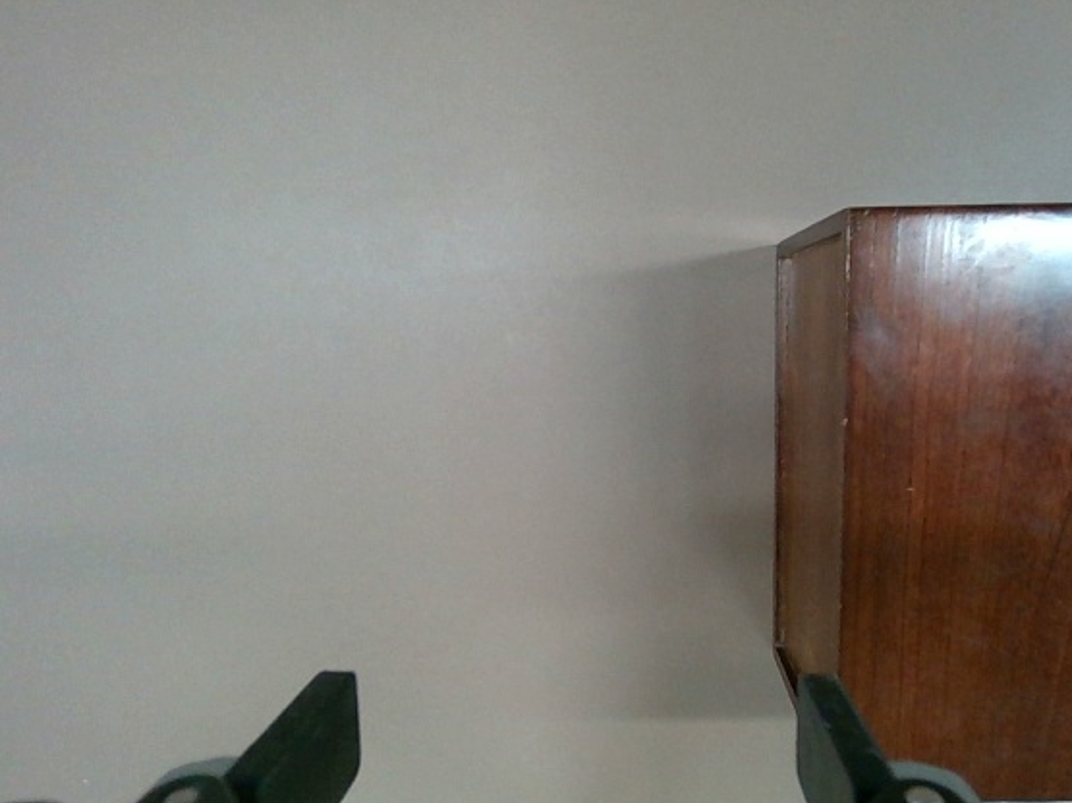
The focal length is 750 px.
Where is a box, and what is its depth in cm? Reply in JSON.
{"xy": [1024, 500], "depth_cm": 41.0}
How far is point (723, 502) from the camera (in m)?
0.631
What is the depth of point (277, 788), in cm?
11.9
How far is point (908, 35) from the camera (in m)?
0.574
